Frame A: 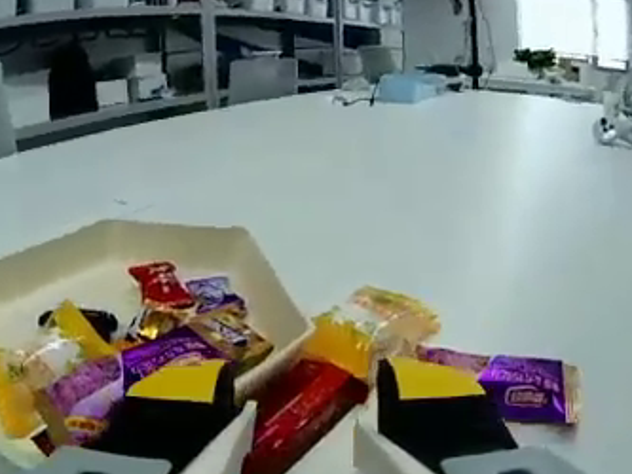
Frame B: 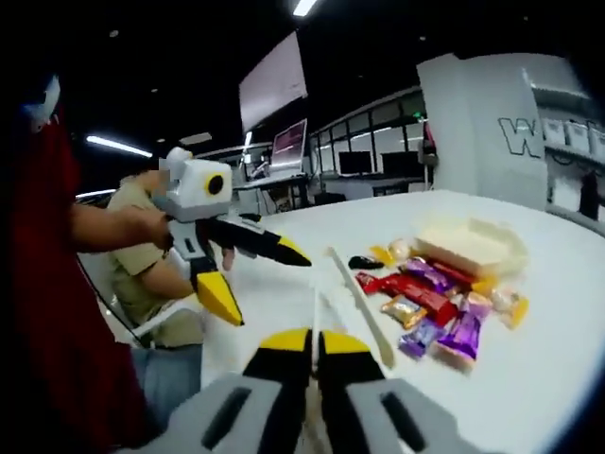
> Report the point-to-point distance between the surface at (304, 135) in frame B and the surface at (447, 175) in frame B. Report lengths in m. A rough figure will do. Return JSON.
{"value_m": 2.15}
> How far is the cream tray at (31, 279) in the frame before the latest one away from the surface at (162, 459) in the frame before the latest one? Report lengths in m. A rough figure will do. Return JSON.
{"value_m": 0.22}
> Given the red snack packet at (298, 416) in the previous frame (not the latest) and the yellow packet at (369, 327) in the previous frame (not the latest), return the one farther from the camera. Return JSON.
{"value": "yellow packet"}
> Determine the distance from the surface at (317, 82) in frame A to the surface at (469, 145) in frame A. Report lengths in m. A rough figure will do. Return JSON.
{"value_m": 2.83}
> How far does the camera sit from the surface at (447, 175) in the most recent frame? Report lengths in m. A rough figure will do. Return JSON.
{"value_m": 1.97}
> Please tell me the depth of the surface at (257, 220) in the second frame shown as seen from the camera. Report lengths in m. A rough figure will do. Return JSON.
{"value_m": 0.62}
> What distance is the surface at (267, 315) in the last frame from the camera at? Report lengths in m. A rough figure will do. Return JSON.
{"value_m": 0.19}
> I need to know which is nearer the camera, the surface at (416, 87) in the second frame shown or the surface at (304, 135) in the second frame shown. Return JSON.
{"value": "surface at (304, 135) in the second frame shown"}
